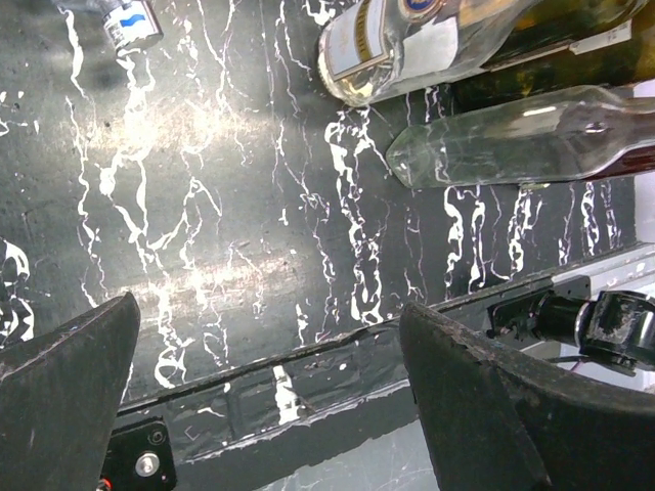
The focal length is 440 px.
- Which way should a virtual pan shift the view, right or left, so that the wine bottle at (x=543, y=138) drifts toward the edge?
- Left
- After giving the photo a quarter turn to the right, is the gripper above or below the wine bottle at (x=543, y=138)?
- Above
